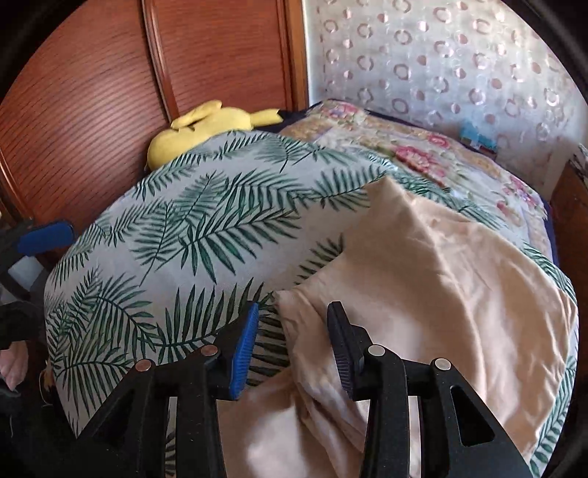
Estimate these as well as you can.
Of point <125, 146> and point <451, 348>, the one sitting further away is point <125, 146>.
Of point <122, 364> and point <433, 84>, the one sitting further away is point <433, 84>.
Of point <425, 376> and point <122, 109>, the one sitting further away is point <122, 109>.
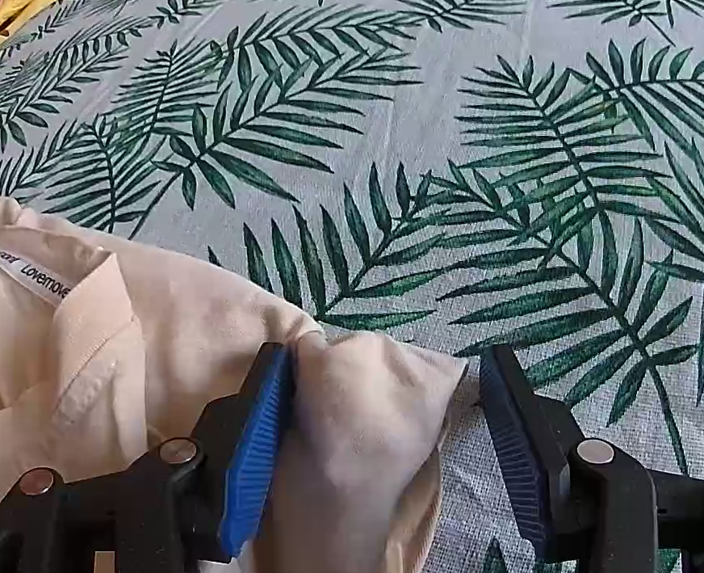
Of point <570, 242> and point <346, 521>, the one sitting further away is point <570, 242>.
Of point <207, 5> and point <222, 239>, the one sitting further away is point <207, 5>.
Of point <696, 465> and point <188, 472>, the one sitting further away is point <696, 465>.
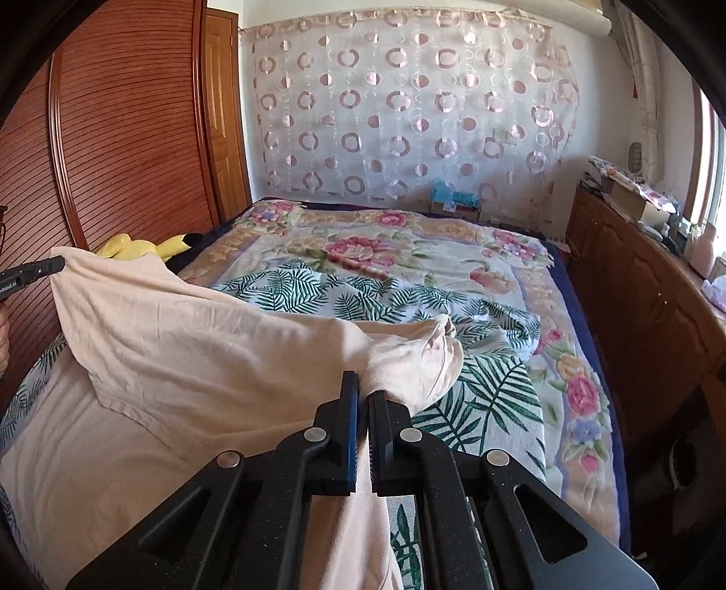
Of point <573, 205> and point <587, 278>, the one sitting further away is point <573, 205>.
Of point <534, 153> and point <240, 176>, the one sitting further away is point <240, 176>.
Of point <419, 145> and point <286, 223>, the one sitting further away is point <419, 145>.
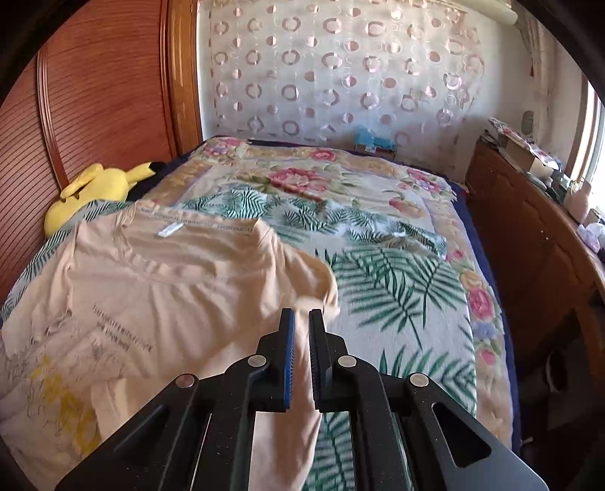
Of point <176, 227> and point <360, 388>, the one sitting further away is point <176, 227>.
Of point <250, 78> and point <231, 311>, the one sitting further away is point <250, 78>.
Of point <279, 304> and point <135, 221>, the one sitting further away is point <135, 221>.
